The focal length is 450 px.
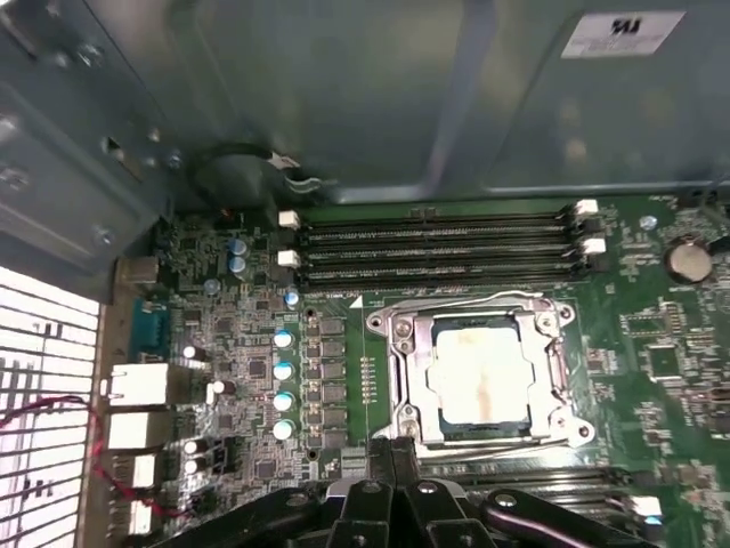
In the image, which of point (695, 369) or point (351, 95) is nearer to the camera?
point (351, 95)

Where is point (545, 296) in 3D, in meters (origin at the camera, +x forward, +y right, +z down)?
(0.228, 0.092, 0.008)

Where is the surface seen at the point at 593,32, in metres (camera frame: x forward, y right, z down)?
(0.135, 0.070, -0.075)

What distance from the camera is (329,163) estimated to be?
209mm

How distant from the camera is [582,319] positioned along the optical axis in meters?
0.226

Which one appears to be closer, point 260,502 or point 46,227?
point 260,502

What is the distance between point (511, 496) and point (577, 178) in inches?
6.87

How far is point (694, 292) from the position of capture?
23.0 centimetres

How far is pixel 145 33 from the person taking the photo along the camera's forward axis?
12.7 centimetres

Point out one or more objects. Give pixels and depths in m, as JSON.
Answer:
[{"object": "green motherboard", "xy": [229, 344], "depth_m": 0.223}, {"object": "cpu", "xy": [479, 378], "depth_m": 0.210}]

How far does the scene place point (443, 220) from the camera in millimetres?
237

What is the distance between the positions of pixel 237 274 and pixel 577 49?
17.2 centimetres

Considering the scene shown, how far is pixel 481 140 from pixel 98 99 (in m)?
0.144

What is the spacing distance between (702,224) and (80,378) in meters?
0.307

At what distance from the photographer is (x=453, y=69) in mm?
149

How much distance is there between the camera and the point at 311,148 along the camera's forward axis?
19.6 centimetres

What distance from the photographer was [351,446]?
210mm

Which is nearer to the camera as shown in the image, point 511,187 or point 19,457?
point 19,457
